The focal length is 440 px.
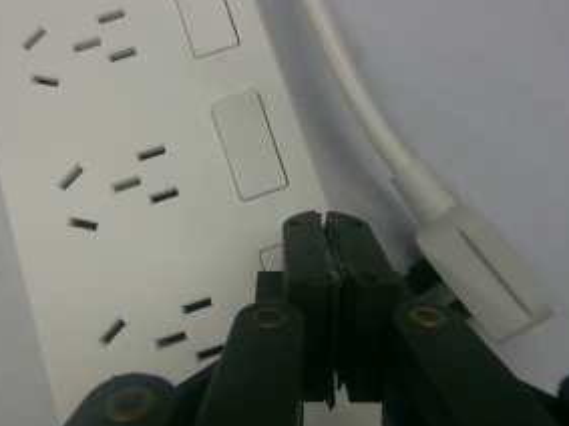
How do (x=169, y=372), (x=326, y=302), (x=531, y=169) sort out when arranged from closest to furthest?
(x=326, y=302), (x=169, y=372), (x=531, y=169)

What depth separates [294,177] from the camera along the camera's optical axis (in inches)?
4.64

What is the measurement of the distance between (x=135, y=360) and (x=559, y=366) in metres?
0.125

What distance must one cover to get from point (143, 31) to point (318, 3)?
5.3 cm

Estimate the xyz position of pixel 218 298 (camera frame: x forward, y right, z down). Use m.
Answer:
(0.114, -0.017, 0.022)

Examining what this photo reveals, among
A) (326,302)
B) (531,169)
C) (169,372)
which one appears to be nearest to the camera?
(326,302)

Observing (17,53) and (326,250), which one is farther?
(17,53)

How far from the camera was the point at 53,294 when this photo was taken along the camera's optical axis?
0.116 m

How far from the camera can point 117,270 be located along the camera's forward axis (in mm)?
116

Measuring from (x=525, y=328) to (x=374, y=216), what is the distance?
5.4 centimetres

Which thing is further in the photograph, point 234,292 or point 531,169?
point 531,169

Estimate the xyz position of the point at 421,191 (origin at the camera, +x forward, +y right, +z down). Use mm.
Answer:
(119, 37, -6)

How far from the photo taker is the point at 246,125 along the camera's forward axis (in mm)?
121

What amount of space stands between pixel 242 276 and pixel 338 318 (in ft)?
0.141

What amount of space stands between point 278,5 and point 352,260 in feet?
0.371

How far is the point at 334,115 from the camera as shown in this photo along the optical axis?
14.7 cm

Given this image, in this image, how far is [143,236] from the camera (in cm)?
11.7

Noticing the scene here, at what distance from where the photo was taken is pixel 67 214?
0.391ft

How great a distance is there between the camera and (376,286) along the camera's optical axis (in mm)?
72

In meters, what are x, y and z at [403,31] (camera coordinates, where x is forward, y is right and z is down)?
(0.153, 0.041, -0.063)

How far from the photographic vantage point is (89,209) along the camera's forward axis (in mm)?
119

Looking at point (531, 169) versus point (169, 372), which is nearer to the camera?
point (169, 372)

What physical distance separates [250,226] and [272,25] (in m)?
0.079
